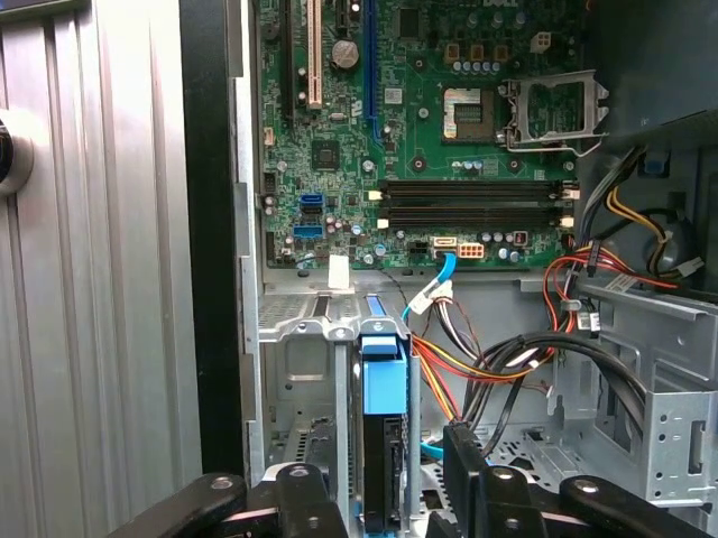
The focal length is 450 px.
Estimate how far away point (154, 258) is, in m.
0.360
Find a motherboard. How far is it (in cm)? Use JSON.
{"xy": [424, 120], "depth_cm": 33.8}
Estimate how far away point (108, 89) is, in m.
0.344
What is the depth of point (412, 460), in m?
0.229
